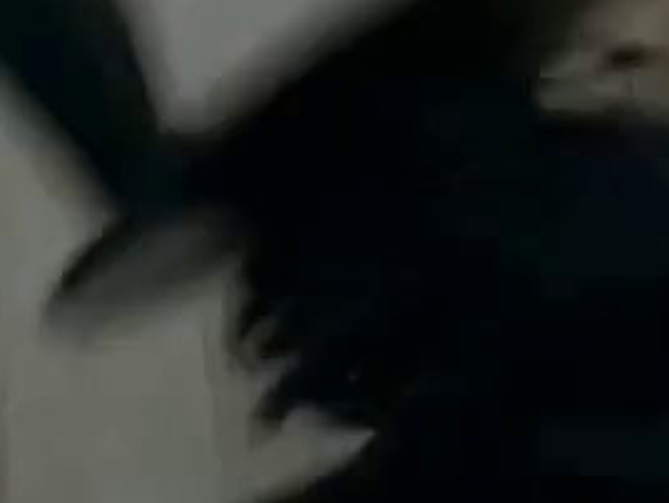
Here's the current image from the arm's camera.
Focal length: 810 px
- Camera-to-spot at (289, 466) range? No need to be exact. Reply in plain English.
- Roughly 0.13 m from the viewpoint.
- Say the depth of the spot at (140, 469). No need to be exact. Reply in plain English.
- The camera is 0.14 m from the spot at (140, 469).
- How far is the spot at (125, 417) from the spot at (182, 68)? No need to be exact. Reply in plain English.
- Around 0.06 m.
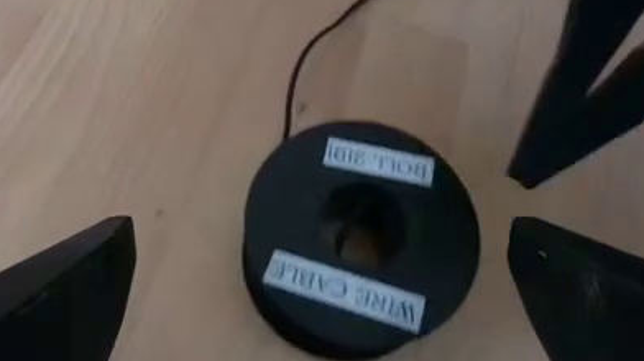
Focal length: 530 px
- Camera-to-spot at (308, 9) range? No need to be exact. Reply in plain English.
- Roughly 0.23 m from the viewpoint.
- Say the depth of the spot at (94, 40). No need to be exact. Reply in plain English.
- The camera is 0.20 m from the spot at (94, 40).
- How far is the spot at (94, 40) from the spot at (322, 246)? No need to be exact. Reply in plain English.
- Around 0.13 m.
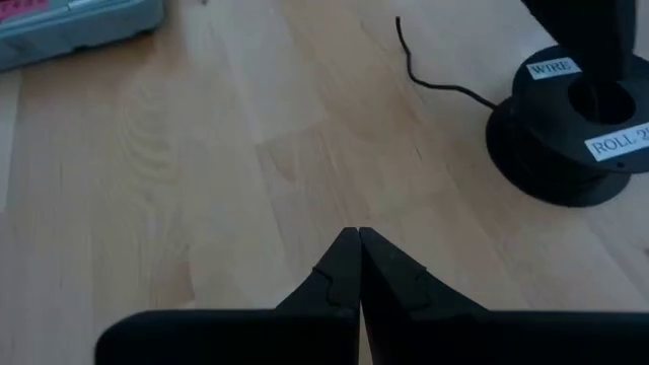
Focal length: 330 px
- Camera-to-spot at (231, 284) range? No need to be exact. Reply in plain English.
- Roughly 0.15 m from the viewpoint.
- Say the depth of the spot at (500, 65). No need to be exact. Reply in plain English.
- The camera is 0.20 m from the spot at (500, 65).
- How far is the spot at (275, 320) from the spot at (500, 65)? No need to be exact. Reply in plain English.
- Around 0.21 m.
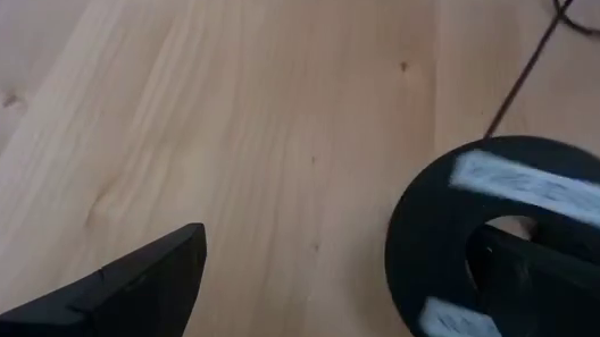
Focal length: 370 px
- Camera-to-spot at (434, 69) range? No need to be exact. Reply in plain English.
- Roughly 0.17 m from the viewpoint.
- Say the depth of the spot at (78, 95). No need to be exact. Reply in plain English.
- The camera is 0.15 m from the spot at (78, 95).
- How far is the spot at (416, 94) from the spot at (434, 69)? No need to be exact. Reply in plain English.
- Around 0.02 m.
